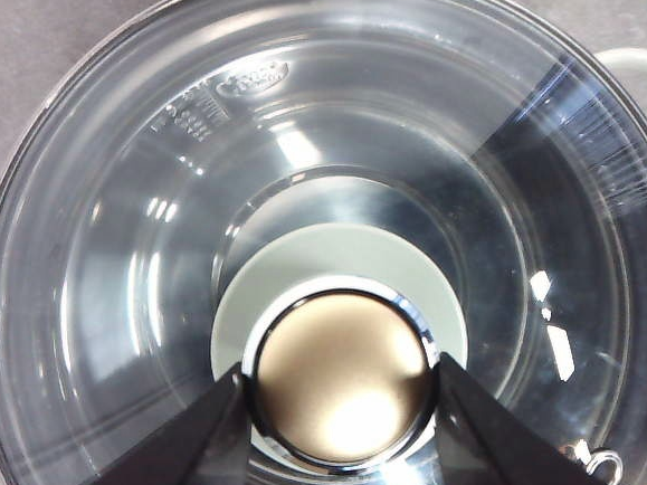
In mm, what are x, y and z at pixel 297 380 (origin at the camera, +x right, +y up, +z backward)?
(-6, -31, -115)

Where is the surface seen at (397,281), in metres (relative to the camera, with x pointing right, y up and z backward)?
(0.020, -0.010, -0.136)

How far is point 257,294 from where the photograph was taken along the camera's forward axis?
0.448 feet

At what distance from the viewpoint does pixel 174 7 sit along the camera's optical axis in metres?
0.17

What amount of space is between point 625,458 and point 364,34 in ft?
0.59

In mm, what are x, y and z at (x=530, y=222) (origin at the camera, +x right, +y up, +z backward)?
(99, 9, -239)

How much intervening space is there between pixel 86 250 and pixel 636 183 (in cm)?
20.5

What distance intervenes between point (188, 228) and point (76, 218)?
76 millimetres

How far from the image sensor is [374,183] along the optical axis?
10.94 inches

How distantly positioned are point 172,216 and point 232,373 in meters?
0.15

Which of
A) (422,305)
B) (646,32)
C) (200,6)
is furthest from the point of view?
(646,32)

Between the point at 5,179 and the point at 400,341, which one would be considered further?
the point at 5,179

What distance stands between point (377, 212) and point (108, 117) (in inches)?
5.73

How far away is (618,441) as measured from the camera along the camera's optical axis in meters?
0.18

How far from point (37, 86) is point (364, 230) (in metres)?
0.26

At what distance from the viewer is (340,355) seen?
0.12 meters

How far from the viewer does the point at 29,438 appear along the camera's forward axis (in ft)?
0.58

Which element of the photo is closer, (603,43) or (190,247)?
(190,247)

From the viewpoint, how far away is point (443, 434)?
10.2 cm

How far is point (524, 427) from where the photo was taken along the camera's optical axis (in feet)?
0.29

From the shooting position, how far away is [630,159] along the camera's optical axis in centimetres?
17.5

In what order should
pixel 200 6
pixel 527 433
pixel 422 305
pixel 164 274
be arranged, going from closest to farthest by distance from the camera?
pixel 527 433 < pixel 422 305 < pixel 200 6 < pixel 164 274
